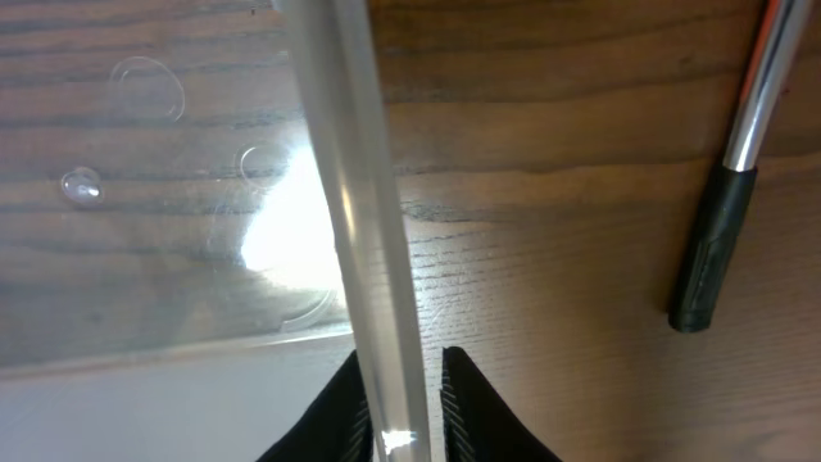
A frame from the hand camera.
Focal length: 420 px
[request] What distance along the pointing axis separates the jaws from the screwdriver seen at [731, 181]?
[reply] Roughly 7.1 centimetres.
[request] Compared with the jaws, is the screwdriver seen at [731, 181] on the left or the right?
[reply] Right.
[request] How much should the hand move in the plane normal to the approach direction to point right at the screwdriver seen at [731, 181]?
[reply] 11.6 centimetres to the right, 2.5 centimetres up.
